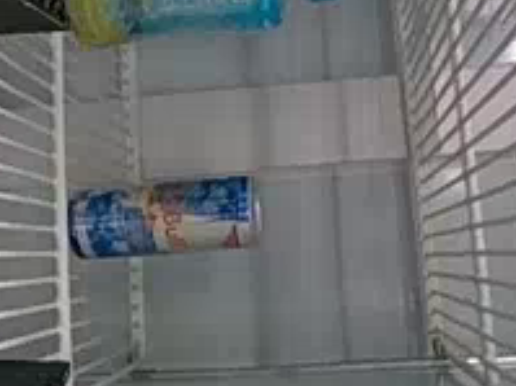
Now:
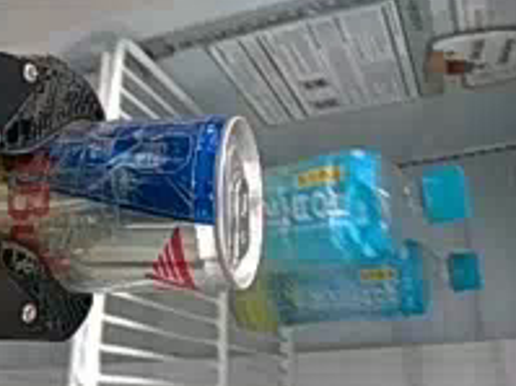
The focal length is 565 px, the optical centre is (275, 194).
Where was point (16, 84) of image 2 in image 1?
out of view
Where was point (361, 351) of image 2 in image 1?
[208, 91]
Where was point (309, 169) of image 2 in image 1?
out of view
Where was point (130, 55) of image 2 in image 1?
out of view
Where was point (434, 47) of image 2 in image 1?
out of view
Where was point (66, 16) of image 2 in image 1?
out of view
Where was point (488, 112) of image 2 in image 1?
out of view
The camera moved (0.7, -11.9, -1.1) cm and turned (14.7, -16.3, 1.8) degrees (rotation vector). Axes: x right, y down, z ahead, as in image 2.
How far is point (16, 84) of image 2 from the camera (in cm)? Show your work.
In image 1: out of view, so can't triangulate
Estimated depth ≈ 14.5 cm
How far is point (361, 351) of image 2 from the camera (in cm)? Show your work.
In image 1: (208, 91)
Lens distortion: small
Corrected for the turn = (208, 91) rotated by (-14.7, 16.3, -1.8) degrees = (370, 238)
Disparity in y = 238 − 351 = -113 px
Pixels from centre = 238 − 194 = 44 px
Depth = (focal length × move down − pixels from centre × move ahead) / disparity = (565 × (-11.9) − 44 × (-1.1)) / (-113) = (-6723.5 − (-48.4)) / (-113) = -6675.1 / (-113) = 59.1 cm
